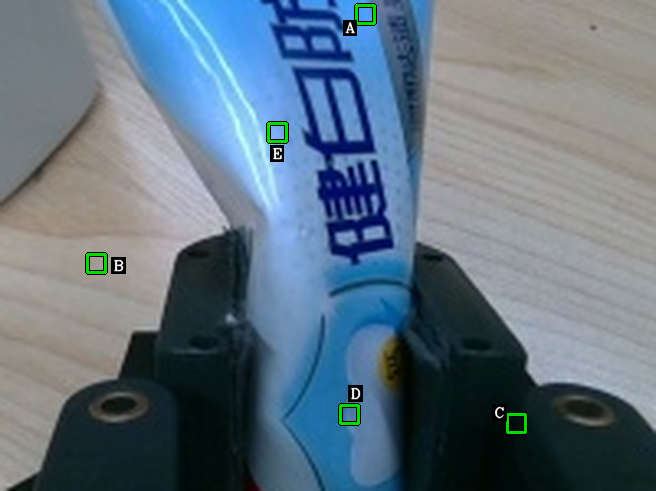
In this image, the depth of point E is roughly 3.2 inches.
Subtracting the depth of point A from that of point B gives 4.0 inches.
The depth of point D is 3.3 inches.
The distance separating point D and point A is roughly 1.9 inches.
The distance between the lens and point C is 3.0 inches.
